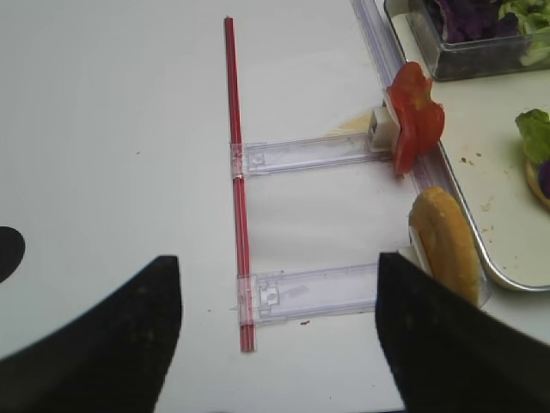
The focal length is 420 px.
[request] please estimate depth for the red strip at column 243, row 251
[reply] 35.6cm
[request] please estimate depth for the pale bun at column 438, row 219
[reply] 26.4cm
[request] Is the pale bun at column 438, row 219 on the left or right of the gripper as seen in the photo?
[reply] right
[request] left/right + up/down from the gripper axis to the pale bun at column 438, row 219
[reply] right by 10.2cm / down by 4.5cm
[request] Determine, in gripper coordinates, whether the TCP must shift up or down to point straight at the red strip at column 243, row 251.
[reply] down
